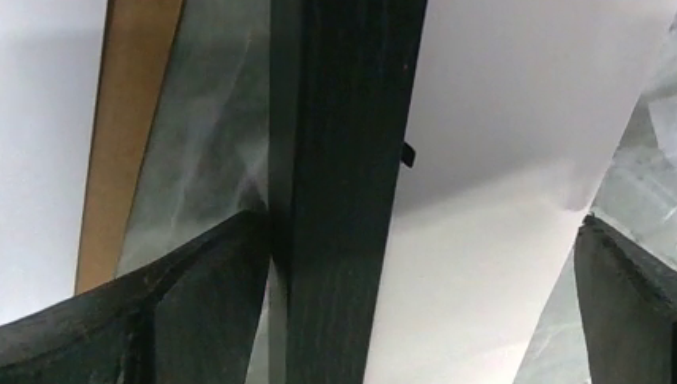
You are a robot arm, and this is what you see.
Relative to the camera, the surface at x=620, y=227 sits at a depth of 8 inches.
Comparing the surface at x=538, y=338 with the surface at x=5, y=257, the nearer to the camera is the surface at x=5, y=257.
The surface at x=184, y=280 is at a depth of 4 inches.
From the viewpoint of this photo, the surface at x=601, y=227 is 5 inches away.
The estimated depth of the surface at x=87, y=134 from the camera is 5 inches.
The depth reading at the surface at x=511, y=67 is 5 inches.
